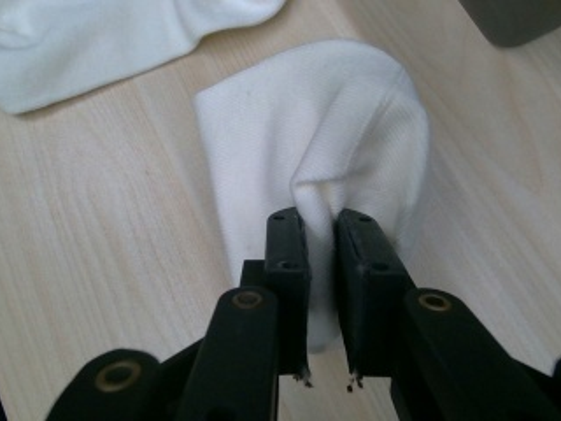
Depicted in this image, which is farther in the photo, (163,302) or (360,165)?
(163,302)

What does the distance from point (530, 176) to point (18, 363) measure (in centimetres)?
22.8

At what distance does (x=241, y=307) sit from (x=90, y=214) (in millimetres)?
127

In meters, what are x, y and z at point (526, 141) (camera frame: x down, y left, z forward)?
(-0.029, -0.104, 0.160)

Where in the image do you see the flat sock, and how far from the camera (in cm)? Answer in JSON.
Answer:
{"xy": [85, 44], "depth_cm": 16.8}

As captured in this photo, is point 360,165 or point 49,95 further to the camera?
point 49,95

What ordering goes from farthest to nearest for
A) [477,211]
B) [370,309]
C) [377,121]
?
[477,211]
[377,121]
[370,309]

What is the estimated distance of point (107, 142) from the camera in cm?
17.0

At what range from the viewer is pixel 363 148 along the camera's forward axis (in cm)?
10.0

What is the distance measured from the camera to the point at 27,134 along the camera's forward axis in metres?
0.173

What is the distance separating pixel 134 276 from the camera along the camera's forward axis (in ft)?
0.529

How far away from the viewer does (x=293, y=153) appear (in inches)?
4.11

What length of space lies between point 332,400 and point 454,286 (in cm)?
6.7

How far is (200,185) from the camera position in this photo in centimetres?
16.5

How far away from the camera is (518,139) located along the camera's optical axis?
0.160 m

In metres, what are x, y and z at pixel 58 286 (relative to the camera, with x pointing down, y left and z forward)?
(0.033, 0.095, 0.162)

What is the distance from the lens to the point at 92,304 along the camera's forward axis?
16.1 cm

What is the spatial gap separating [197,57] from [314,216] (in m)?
0.115
